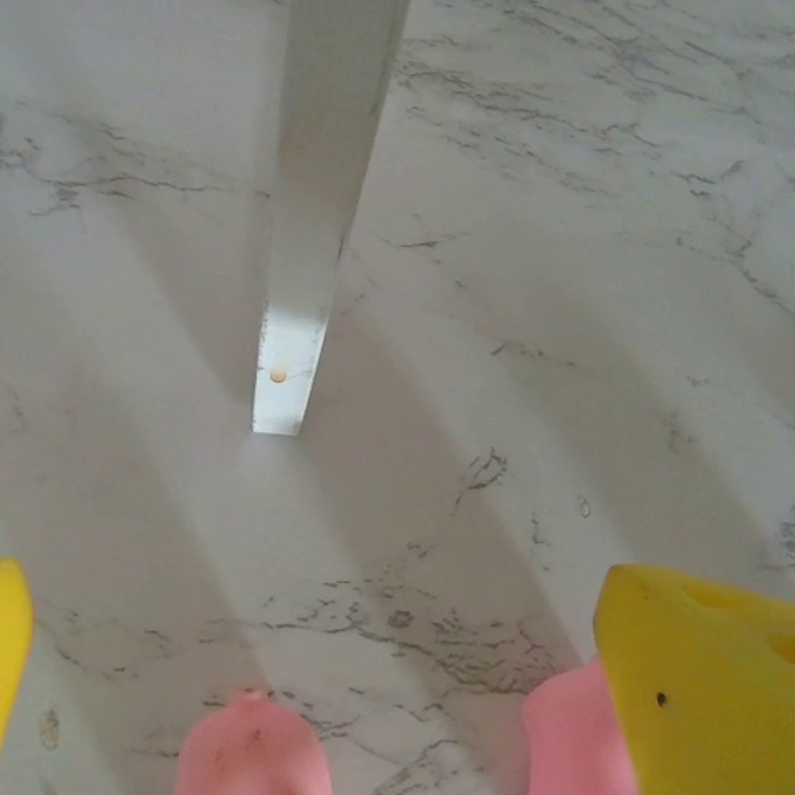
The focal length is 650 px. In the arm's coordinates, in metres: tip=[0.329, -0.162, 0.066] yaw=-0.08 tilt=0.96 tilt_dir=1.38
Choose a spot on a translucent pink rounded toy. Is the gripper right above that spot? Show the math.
Translucent pink rounded toy: pixel (249, 749)
Spot straight below the gripper: (275, 630)
Error right in the image ≈ -0.006 m
Error up in the image ≈ -0.022 m
Image right, in the arm's axes = (cos(yaw), sin(yaw)) = (cos(-0.08), sin(-0.08)) = (0.997, -0.080)
Image up, in the arm's axes = (-sin(yaw), cos(yaw)) = (0.080, 0.997)
Move = error right × image right + error up × image up = -0.006 × (0.997, -0.080) + (-0.022) × (0.080, 0.997) = (-0.008, -0.021) m
New position = tip + move = (0.329, -0.162) + (-0.008, -0.021) = (0.321, -0.183) m
Distance to move = √((-0.008)² + (-0.021)²) = 0.022 m
Lined up (within 0.02 m)? 0.022 ≥ 0.02, so no
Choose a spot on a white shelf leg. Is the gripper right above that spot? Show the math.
White shelf leg: pixel (340, 40)
Spot straight below the gripper: (275, 630)
Error right in the image ≈ -0.006 m, after correcting for the viewing angle (in raw pixels, the point is right of the landing spot)
Error up in the image ≈ 0.050 m
Image right, in the arm's axes = (cos(yaw), sin(yaw)) = (cos(-0.08), sin(-0.08)) = (0.997, -0.080)
Image up, in the arm's axes = (-sin(yaw), cos(yaw)) = (0.080, 0.997)
Move = error right × image right + error up × image up = -0.006 × (0.997, -0.080) + 0.050 × (0.080, 0.997) = (-0.002, 0.050) m
New position = tip + move = (0.329, -0.162) + (-0.002, 0.050) = (0.327, -0.112) m
Distance to move = √((-0.002)² + 0.050²) = 0.050 m
Lined up (within 0.02 m)? 0.050 ≥ 0.02, so no
